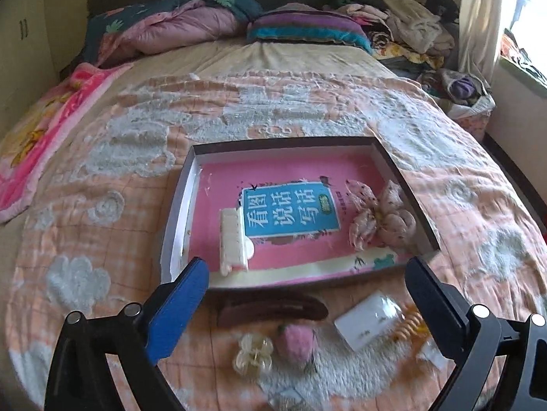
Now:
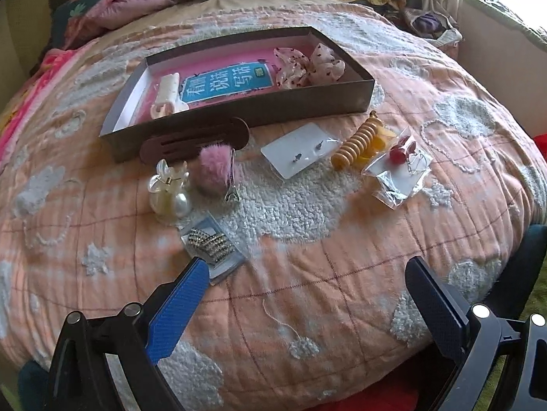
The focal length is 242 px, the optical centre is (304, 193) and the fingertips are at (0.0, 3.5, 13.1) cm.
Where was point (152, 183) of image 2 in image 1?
[239, 357]
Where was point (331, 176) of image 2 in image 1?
[388, 344]
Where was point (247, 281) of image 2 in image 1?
out of view
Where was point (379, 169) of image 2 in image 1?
[428, 349]
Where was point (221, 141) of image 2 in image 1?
[302, 320]
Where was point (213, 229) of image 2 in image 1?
[297, 398]
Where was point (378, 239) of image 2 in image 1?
[415, 393]
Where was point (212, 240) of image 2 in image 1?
[296, 406]
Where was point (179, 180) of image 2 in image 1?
[265, 356]
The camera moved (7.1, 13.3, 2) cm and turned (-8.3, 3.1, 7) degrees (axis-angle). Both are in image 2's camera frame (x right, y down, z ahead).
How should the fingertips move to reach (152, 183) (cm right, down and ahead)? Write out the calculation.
Match in image 1: (239, 357)
Lens distortion: too large to triangulate
Depth ≈ 16.6 cm
Right of the camera ≈ -12.2 cm
Down from the camera ≈ -0.8 cm
Offset = (right, down, depth) − fingertips = (-12.2, -0.8, 16.6) − (0.0, 3.5, 13.1) = (-12.2, -4.3, 3.5) cm
Is that point where the fingertips would close? no
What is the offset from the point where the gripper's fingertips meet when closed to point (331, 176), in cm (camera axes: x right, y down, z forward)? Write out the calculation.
Match in image 1: (388, 344)
Lens distortion: too large to triangulate
Depth ≈ 21.3 cm
Right of the camera = (x − centre x) × depth / focal length = (331 − 304) × 21.3 / 242 = 2.4 cm
Down from the camera = (y − centre y) × depth / focal length = (176 − 193) × 21.3 / 242 = -1.5 cm
Offset = (right, down, depth) − fingertips = (2.4, -1.5, 21.3) − (0.0, 3.5, 13.1) = (2.4, -5.0, 8.2) cm
Is that point where the fingertips would close? no
